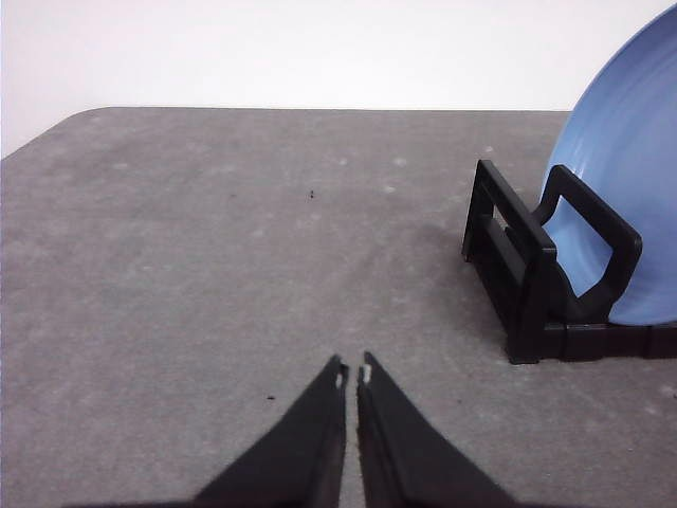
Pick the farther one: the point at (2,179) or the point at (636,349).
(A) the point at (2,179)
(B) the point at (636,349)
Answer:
(A)
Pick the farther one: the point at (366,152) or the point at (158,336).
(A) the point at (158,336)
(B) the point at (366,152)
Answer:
(B)
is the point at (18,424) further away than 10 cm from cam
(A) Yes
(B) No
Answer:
(A)
